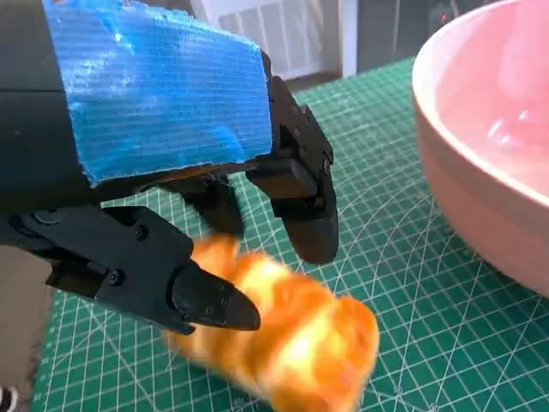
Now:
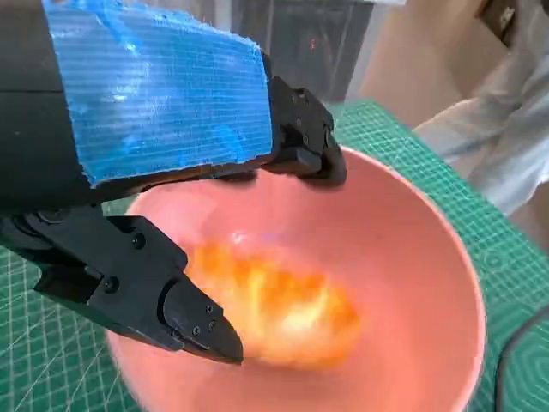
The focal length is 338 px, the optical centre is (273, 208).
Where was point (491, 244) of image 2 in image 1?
out of view
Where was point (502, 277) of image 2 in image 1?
out of view
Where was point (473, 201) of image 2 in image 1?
out of view
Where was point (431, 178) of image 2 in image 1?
out of view
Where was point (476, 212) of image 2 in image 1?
out of view
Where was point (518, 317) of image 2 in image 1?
out of view
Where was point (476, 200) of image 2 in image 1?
out of view
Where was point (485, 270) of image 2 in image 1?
out of view
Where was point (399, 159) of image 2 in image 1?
out of view
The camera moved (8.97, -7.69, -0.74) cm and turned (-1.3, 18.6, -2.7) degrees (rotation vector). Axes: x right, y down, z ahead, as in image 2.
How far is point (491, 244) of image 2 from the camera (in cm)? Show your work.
In image 1: out of view, so can't triangulate
Depth ≈ 32.5 cm
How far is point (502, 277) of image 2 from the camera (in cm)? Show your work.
In image 1: out of view, so can't triangulate
Depth ≈ 30.0 cm
